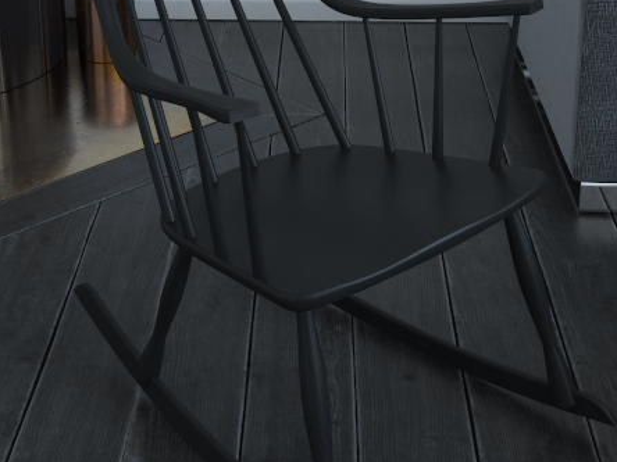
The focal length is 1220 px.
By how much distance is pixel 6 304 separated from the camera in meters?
2.25

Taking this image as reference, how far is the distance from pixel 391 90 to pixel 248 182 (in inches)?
64.5

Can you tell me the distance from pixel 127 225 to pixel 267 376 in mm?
565

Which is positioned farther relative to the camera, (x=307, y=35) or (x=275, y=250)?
(x=307, y=35)

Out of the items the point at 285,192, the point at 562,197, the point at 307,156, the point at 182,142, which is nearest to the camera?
the point at 285,192

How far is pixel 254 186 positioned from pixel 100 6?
15.0 inches

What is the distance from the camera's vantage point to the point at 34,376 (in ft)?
6.80

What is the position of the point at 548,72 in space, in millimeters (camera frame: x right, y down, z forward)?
(523, -347, 2749)

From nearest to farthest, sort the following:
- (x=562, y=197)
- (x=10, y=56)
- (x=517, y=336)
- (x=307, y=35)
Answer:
(x=517, y=336)
(x=562, y=197)
(x=10, y=56)
(x=307, y=35)

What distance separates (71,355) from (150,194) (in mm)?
578

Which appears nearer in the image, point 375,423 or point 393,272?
point 393,272

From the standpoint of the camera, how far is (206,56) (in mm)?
3331

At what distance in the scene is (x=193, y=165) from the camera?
2.76 m

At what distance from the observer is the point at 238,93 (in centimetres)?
310

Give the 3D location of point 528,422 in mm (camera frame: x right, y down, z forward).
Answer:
(328, 279, 2023)

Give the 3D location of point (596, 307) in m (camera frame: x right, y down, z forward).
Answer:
(0.50, 0.12, 2.30)

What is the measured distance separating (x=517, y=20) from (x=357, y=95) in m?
1.30

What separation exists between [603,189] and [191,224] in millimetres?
1098

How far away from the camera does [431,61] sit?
3308 millimetres

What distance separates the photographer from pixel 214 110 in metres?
1.48

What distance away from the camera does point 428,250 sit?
1.68 m

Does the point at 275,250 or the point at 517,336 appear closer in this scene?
the point at 275,250

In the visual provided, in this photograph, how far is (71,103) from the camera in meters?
3.03
